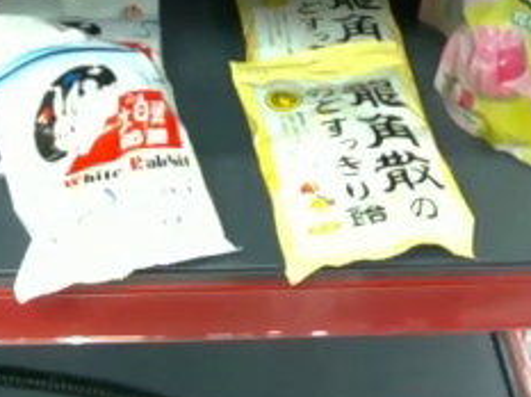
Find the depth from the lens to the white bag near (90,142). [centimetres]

46

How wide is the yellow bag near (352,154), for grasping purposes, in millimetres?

114

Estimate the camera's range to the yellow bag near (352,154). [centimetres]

49

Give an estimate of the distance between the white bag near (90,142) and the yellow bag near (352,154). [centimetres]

17

